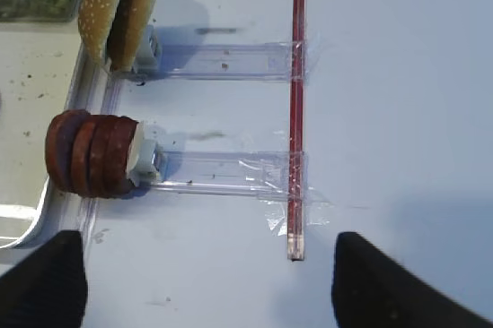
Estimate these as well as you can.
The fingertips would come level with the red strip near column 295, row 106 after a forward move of 10 inches.
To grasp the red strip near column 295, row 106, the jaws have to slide right.
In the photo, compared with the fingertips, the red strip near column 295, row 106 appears higher.
